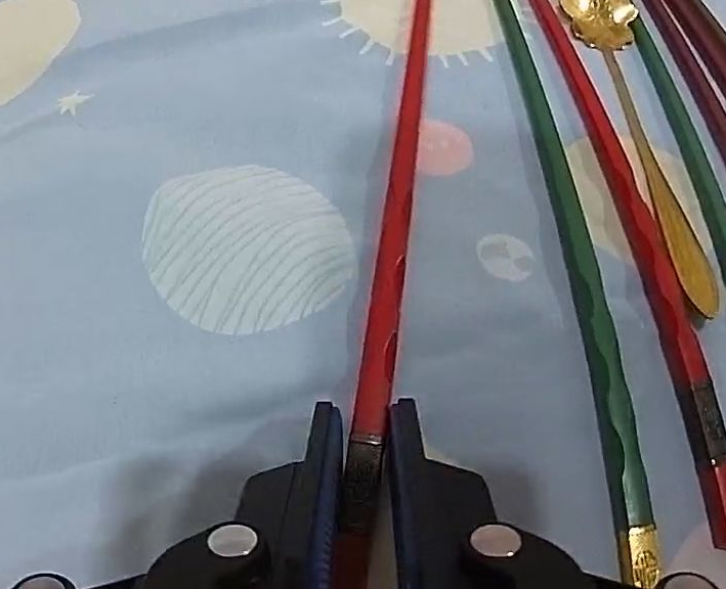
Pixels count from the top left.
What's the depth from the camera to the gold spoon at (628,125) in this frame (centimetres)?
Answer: 17.0 centimeters.
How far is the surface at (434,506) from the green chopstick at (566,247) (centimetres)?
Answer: 8.2 centimeters.
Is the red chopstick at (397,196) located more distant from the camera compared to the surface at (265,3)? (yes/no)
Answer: No.
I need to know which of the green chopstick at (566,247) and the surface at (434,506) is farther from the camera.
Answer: The green chopstick at (566,247).
